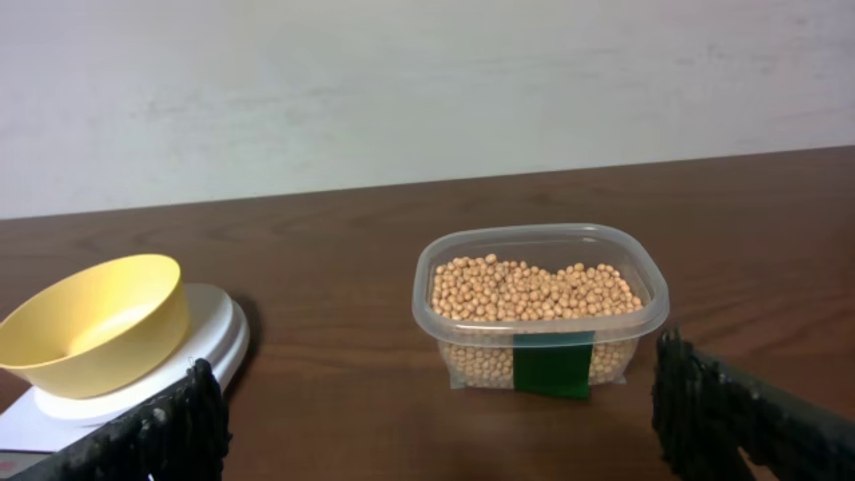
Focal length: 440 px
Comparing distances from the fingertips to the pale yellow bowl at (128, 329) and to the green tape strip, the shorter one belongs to the green tape strip.
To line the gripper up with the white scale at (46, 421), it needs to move two hundred fifty-nine millimetres to the left.
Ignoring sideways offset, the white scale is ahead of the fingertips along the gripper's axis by one hundred forty-two millimetres.
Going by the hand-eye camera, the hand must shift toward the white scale down.
